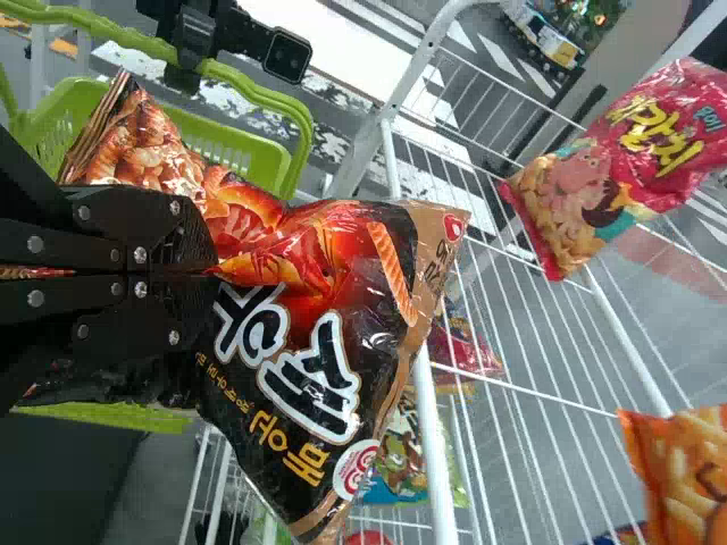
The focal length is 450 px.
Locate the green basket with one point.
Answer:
(244, 152)

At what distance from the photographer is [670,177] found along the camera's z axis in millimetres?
404

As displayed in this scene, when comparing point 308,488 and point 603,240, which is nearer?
point 308,488

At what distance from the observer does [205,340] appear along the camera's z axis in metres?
0.177

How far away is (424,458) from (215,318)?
135 millimetres

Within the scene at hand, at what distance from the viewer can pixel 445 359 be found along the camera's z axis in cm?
51.8

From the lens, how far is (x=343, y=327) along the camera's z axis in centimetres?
16.5

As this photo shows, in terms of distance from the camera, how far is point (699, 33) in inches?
18.55

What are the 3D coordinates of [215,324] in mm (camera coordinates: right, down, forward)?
(-60, 21, 176)

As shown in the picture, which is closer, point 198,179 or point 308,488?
point 308,488

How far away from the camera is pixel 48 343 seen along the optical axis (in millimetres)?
106

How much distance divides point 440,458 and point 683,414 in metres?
0.184

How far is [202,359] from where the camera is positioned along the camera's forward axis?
0.577 feet

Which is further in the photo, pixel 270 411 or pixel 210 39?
pixel 210 39

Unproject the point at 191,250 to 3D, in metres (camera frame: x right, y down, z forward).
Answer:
(-0.063, -0.007, 0.159)

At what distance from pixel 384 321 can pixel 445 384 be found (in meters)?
0.362

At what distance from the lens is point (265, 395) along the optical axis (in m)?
0.163

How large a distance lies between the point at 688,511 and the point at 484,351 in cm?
30.9
